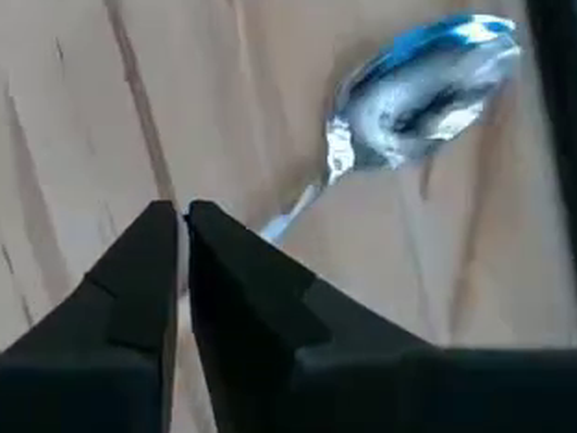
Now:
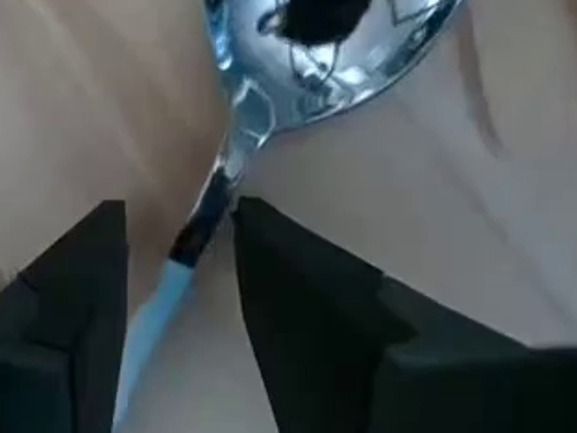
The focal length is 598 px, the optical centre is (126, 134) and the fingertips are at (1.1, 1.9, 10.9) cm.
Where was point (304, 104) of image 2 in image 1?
[374, 164]
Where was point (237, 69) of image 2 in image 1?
[346, 132]
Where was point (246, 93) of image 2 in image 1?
[349, 148]
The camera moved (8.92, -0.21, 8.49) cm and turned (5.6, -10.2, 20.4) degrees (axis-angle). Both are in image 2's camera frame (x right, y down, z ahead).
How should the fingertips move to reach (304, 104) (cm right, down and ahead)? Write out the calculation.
Match in image 1: (374, 164)
Lens distortion: small
Without the rotation = (374, 164) rotated by (-5.6, 10.2, -20.4) degrees = (514, 110)
Shift in x = 514 - 304 = 210 px
Pixels from centre = 514 - 126 = 388 px
Depth = (focal length * move right - pixels from centre * move ahead) / shift = (598 * 8.92 - 388 * 8.49) / 210 = (5334.16 - 3294.12) / 210 = 2040.04 / 210 = 9.7 cm
Right of the camera = (x - centre x) * depth / focal length = (304 - 126) * 9.7 / 598 = 2.9 cm
Down from the camera = (y - centre y) * depth / focal length = (104 - 134) * 9.7 / 598 = -0.5 cm
From the fingertips = (right, down, depth) - fingertips = (2.9, -0.5, 9.7) - (1.1, 1.9, 10.9) = (1.8, -2.4, -1.2) cm
Between the fingers? no
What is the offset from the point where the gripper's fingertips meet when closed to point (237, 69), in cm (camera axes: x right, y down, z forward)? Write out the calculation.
Match in image 1: (346, 132)
Lens distortion: small
Without the rotation = (346, 132) rotated by (-5.6, 10.2, -20.4) degrees = (468, 89)
Shift in x = 468 - 237 = 231 px
Pixels from centre = 468 - 126 = 342 px
Depth = (focal length * move right - pixels from centre * move ahead) / shift = (598 * 8.92 - 342 * 8.49) / 231 = (5334.16 - 2903.58) / 231 = 2430.58 / 231 = 10.5 cm
Right of the camera = (x - centre x) * depth / focal length = (237 - 126) * 10.5 / 598 = 1.9 cm
Down from the camera = (y - centre y) * depth / focal length = (69 - 134) * 10.5 / 598 = -1.1 cm
From the fingertips = (right, down, depth) - fingertips = (1.9, -1.1, 10.5) - (1.1, 1.9, 10.9) = (0.8, -3.0, -0.4) cm
Between the fingers? no
